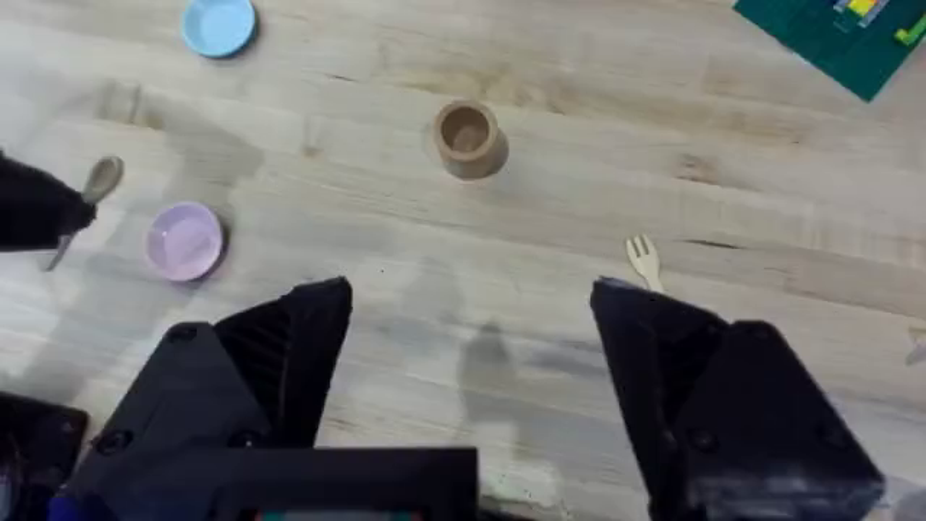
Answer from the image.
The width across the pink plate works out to eight centimetres.
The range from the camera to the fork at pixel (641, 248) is fifty centimetres.
